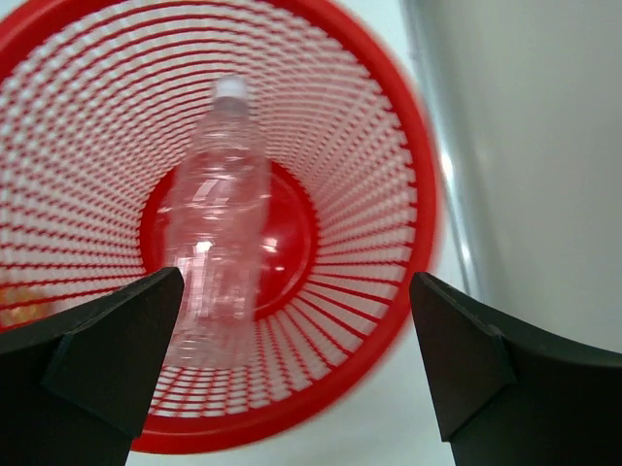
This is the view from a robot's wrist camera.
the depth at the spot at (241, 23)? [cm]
23.5 centimetres
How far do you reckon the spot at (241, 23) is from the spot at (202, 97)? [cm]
7.5 centimetres
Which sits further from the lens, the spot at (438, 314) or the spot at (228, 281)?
the spot at (228, 281)
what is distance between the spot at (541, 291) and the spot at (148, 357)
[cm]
42.5 centimetres
